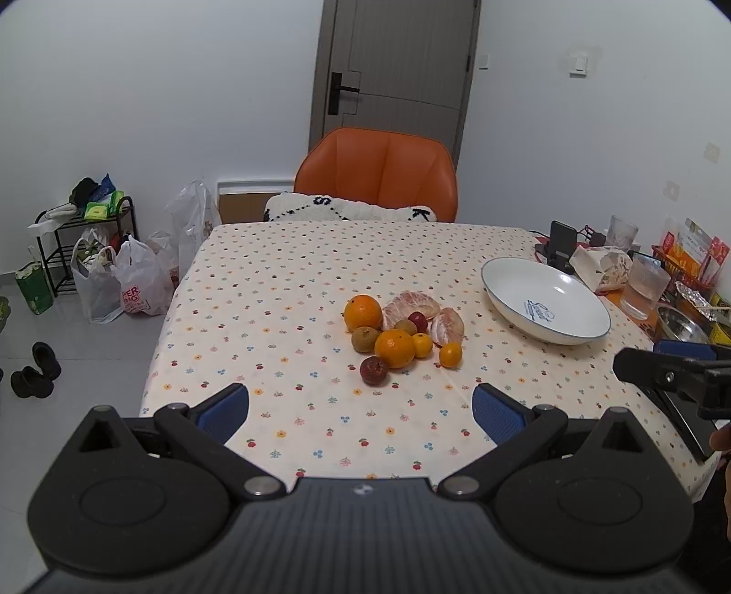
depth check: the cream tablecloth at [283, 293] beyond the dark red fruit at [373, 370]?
Yes
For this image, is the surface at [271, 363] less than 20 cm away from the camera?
No
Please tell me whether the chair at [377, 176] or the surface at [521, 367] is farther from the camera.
chair at [377, 176]
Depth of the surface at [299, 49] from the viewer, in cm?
136
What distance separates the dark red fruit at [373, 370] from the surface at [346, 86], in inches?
68
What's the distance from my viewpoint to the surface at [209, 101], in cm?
139
